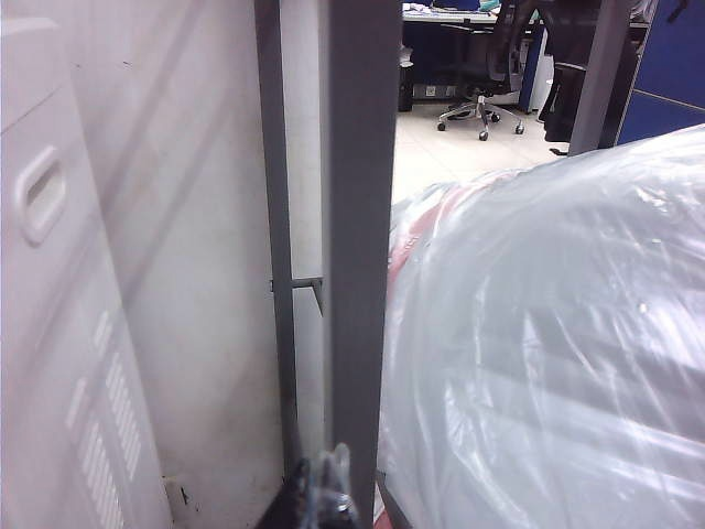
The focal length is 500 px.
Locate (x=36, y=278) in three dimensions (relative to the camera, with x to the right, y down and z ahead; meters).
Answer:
(-0.189, 0.009, 0.295)

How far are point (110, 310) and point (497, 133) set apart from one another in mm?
2820

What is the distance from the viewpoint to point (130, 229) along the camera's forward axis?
19.12 inches

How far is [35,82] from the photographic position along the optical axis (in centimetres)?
31.9

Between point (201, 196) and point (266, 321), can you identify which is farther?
point (266, 321)

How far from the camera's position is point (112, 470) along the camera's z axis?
420 millimetres

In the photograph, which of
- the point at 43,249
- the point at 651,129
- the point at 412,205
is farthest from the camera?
the point at 651,129

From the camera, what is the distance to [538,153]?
2678 mm

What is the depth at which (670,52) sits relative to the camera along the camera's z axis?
126.9cm

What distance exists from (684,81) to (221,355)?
1300mm

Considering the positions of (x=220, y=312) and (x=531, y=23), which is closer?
(x=220, y=312)

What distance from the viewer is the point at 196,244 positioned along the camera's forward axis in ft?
1.667

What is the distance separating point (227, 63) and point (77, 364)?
0.269m

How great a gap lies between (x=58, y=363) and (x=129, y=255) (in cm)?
19.4

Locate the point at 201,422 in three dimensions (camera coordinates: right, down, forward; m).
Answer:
(-0.196, 0.198, 0.623)

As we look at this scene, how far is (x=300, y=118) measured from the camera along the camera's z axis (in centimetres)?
46.9

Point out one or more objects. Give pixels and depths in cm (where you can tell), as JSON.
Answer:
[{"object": "bulging clear plastic bag", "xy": [550, 353]}, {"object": "office chair", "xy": [485, 66], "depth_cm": 298.8}, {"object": "grey metal post", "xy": [359, 219]}]

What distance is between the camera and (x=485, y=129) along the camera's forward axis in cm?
293.3
